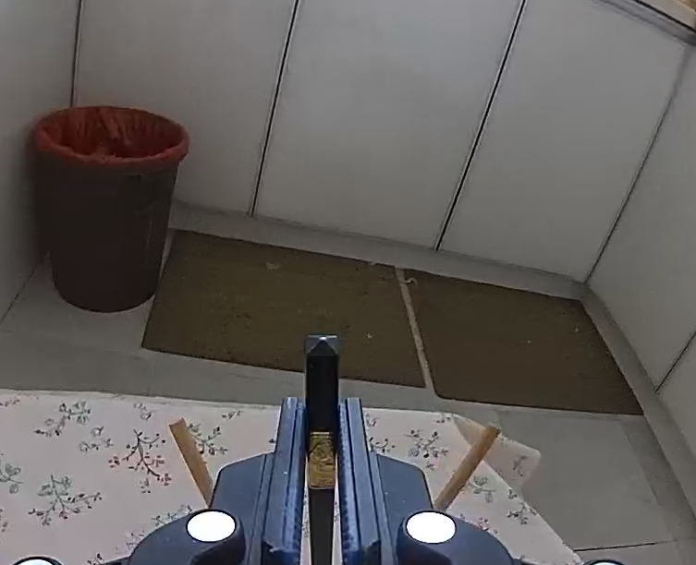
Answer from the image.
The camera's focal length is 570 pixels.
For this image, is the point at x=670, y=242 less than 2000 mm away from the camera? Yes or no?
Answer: Yes.
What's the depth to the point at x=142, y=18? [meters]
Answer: 0.907 m.
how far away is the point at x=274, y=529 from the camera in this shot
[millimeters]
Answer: 81 mm.
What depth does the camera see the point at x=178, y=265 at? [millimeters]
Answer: 1100 mm.
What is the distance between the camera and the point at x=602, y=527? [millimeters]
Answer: 808 mm.
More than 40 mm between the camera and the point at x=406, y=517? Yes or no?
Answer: Yes.
